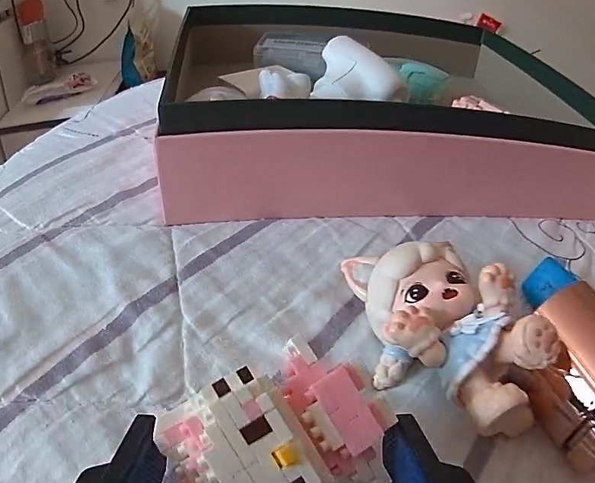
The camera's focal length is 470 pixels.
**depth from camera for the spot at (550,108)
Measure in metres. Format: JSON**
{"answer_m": 0.319}

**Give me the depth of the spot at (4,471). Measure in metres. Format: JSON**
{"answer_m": 0.108}

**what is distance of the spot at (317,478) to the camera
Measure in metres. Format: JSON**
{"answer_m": 0.088}

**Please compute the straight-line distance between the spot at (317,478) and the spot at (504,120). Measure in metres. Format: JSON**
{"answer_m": 0.187}

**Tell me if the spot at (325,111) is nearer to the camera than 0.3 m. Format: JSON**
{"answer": true}

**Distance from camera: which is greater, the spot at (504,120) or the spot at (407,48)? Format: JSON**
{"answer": "spot at (407,48)"}

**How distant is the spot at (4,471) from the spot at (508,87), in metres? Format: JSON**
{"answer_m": 0.438}

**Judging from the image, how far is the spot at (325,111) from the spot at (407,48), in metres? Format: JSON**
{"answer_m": 0.262}

